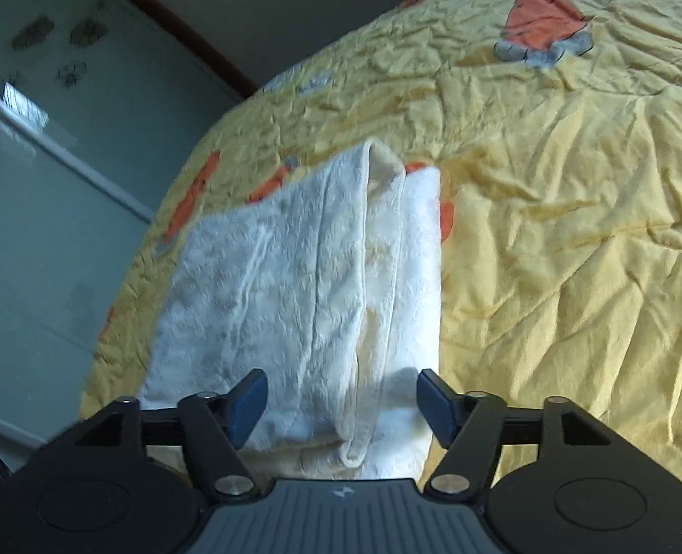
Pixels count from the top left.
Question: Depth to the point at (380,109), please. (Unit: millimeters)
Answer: 341 millimeters

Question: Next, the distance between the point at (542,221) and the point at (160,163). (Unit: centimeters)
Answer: 127.5 centimeters

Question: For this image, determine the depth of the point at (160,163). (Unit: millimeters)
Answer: 1146 millimeters

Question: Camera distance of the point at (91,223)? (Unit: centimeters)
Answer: 89.9 centimeters

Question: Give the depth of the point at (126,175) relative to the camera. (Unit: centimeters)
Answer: 102.4 centimeters

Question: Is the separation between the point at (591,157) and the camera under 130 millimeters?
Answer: no

